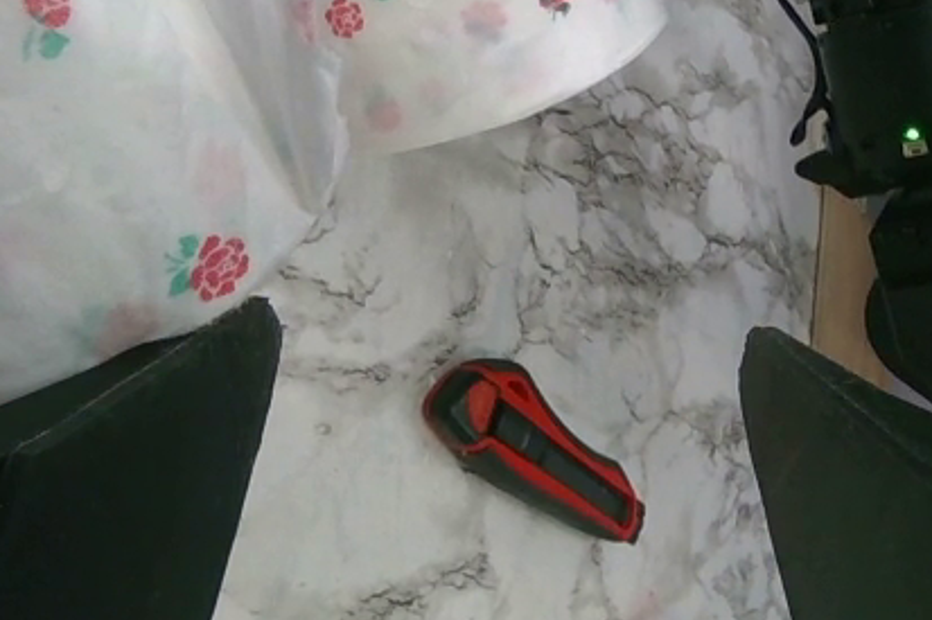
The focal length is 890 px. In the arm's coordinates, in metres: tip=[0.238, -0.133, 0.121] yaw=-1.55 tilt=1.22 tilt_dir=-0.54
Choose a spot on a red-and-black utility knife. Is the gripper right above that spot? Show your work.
Red-and-black utility knife: pixel (486, 409)
Where the gripper would land: (113, 328)
Offset right in the image ≈ 0.129 m
Offset up in the image ≈ -0.034 m
Image right, in the arm's axes = (cos(yaw), sin(yaw)) = (cos(-1.55), sin(-1.55)) = (0.021, -1.000)
Image up, in the arm's axes = (-sin(yaw), cos(yaw)) = (1.000, 0.021)
Move = offset right × image right + offset up × image up = 0.129 × (0.021, -1.000) + (-0.034) × (1.000, 0.021) = (-0.031, -0.130) m
Goal = tip + move = (0.238, -0.133) + (-0.031, -0.130) = (0.207, -0.263) m
Distance to move = √((-0.031)² + (-0.130)²) = 0.134 m
Lined up (within 0.02 m)? 0.134 ≥ 0.02, so no
